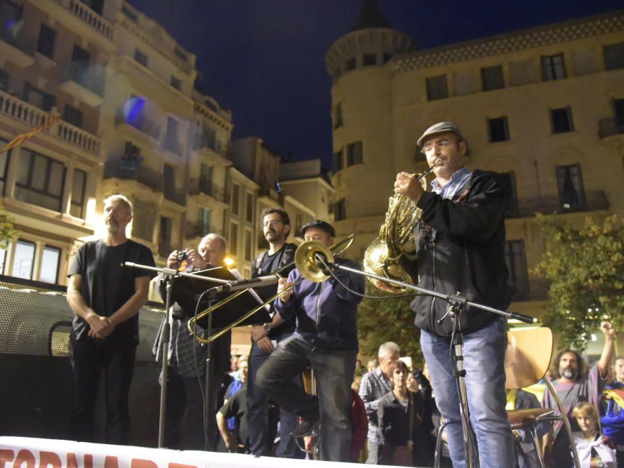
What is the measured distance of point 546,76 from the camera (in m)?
25.3

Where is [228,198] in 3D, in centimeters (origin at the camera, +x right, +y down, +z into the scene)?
(-495, -213, 3175)

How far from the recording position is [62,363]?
4.66 meters

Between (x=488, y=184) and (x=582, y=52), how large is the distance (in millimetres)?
26333

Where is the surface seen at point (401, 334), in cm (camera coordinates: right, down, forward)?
(340, 382, 2015)

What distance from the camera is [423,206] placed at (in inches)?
109

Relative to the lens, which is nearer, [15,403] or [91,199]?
[15,403]

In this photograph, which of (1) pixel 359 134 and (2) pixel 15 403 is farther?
(1) pixel 359 134

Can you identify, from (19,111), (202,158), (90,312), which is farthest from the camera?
(202,158)

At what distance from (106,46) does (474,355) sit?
24788 millimetres

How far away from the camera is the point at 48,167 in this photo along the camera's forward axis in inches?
786

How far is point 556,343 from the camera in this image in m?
20.9

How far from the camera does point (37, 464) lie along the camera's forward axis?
8.59 feet

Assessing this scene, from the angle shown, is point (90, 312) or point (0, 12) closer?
point (90, 312)

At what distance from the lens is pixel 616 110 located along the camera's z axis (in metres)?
24.1

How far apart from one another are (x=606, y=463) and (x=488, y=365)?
371cm

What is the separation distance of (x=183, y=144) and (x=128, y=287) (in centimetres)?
2539

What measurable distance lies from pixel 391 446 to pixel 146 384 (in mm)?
2934

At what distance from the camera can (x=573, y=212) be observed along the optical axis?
23040 millimetres

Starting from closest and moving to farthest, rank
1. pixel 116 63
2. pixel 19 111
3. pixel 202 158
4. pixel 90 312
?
pixel 90 312
pixel 19 111
pixel 116 63
pixel 202 158

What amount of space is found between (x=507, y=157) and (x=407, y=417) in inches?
834

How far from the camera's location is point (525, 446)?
17.8 ft

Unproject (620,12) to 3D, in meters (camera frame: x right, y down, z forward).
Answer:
(14.12, -10.17, 23.98)
